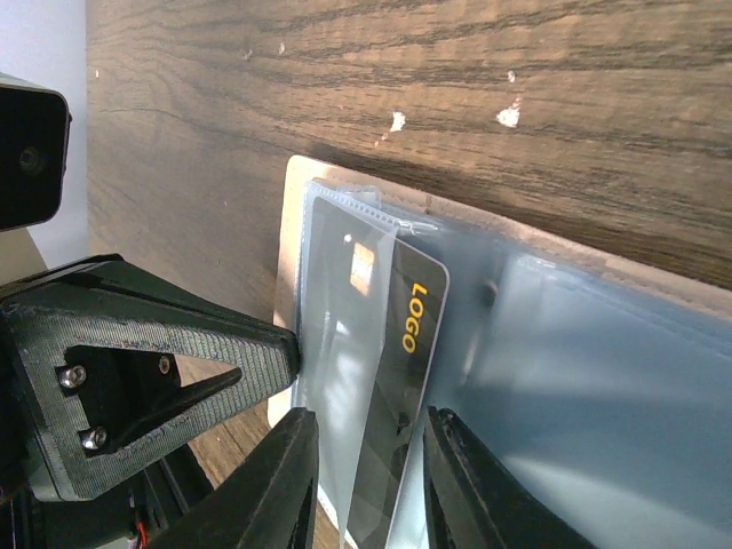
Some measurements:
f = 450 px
From the camera, the spot at (398, 527) is more distant than the spot at (599, 85) by 1 in.
The distance between the lens and the spot at (285, 402) is 6 in.
The camera is separated from the spot at (90, 144) by 17 in.
From the viewpoint of this photo, the spot at (92, 451) is 5 in away.
Going straight from the spot at (561, 422) to the spot at (241, 48) covers 7 in.
